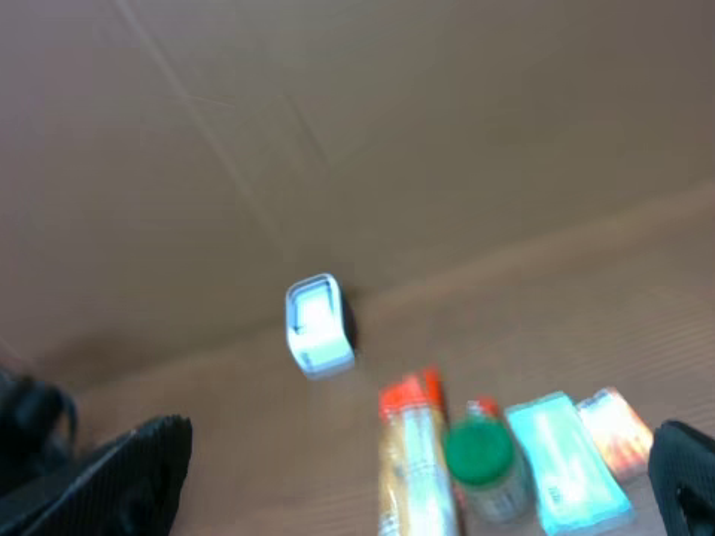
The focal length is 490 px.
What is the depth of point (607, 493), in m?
0.428
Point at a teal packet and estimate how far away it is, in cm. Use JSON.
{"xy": [583, 499], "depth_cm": 43.3}
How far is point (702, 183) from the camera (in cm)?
74.3
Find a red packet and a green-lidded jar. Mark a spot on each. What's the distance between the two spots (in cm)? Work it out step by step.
Red packet: at (623, 438), depth ~ 45.4 cm
Green-lidded jar: at (483, 454), depth ~ 43.3 cm
Gap across the image ~ 13.5 cm
Depth gap = 45.4 - 43.3 = 2.1 cm
Total distance = sqrt(gap across the image**2 + depth gap**2) = sqrt(13.5**2 + 2.1**2) = 13.7 cm
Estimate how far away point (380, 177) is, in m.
0.746
